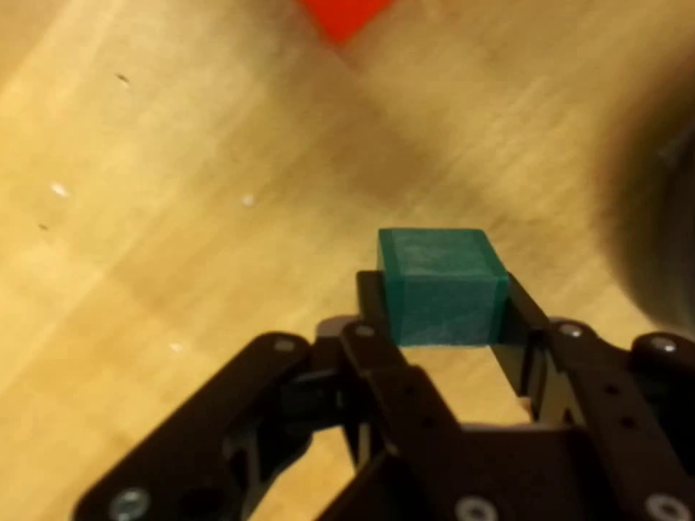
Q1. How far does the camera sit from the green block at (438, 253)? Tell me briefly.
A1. 16.1 centimeters.

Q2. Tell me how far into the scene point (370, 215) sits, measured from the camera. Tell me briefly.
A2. It's about 24.5 centimeters away.

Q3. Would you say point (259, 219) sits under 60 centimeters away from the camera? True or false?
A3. True

